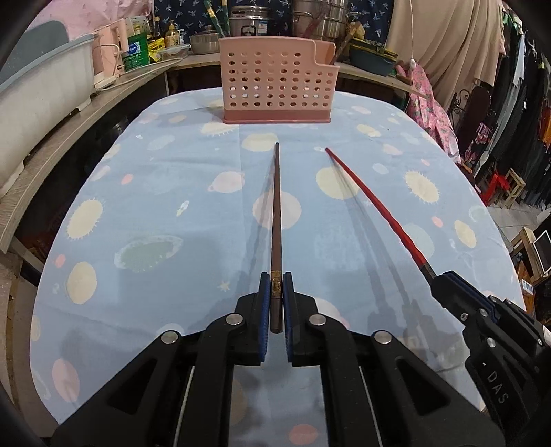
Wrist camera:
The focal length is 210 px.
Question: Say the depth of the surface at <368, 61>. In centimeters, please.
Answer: around 65.3 cm

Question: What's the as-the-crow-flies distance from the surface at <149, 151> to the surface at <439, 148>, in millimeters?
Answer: around 550 mm

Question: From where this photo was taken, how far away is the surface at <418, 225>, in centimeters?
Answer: around 20.3 cm

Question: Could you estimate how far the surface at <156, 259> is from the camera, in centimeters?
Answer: around 16.4 cm

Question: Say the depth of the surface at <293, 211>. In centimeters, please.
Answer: around 20.3 cm

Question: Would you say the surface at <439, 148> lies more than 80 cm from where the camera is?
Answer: no

